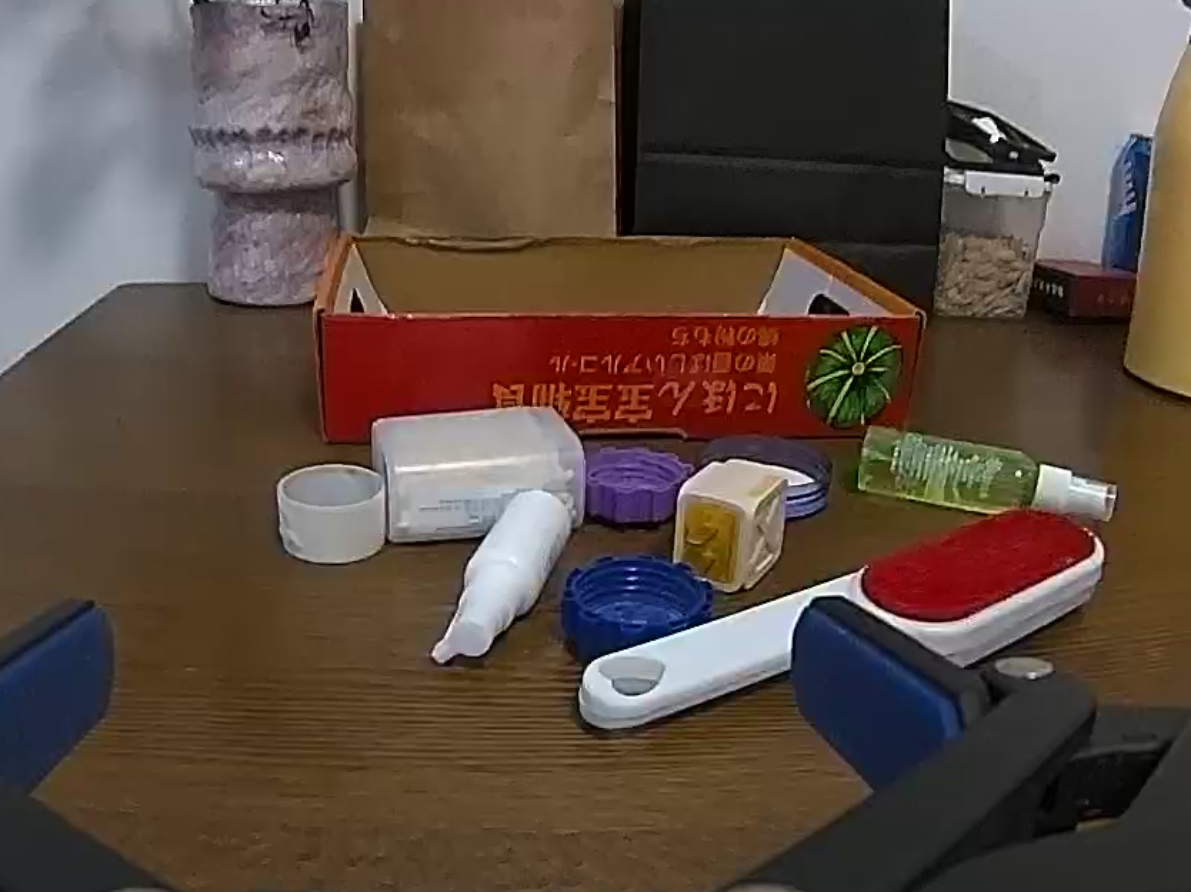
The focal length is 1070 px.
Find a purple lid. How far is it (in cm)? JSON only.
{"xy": [637, 485], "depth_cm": 45.5}
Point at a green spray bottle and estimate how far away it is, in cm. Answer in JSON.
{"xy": [977, 467], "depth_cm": 45.2}
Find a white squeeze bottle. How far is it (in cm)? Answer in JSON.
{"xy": [506, 571], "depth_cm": 37.1}
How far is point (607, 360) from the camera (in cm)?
53.8
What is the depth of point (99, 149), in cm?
90.9
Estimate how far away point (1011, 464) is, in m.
0.447
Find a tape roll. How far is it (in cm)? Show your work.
Pixel: (330, 514)
Edges: (276, 514), (386, 514)
Apparent size = 386 - 276 = 110 px
Real size: about 4.4 cm
Depth = focal length * real size / apparent size = 1070 * 4.4 / 110 = 42.8 cm
